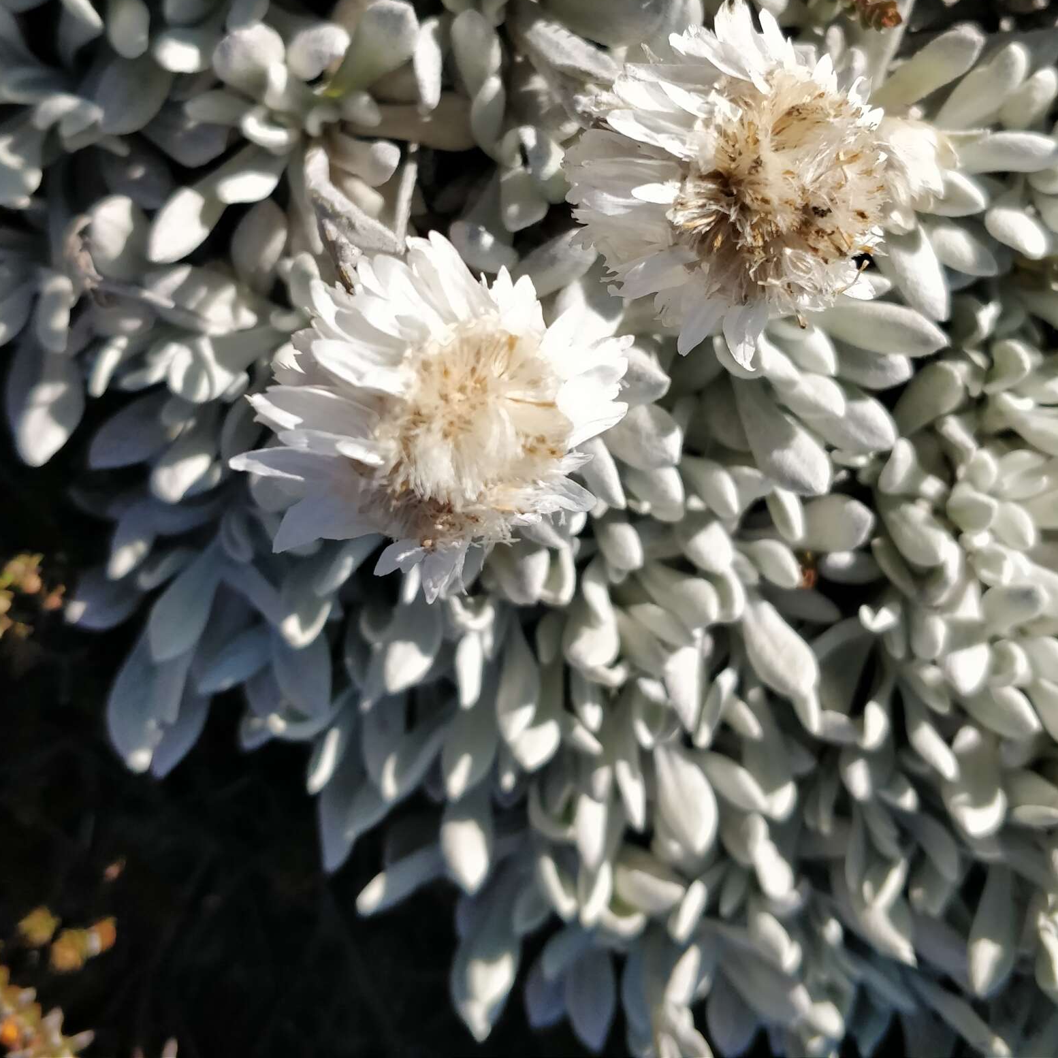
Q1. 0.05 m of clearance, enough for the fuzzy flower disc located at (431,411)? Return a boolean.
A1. true

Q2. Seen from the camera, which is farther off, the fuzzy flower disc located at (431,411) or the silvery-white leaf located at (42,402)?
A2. the silvery-white leaf

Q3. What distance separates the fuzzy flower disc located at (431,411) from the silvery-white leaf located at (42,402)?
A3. approx. 5.7 cm

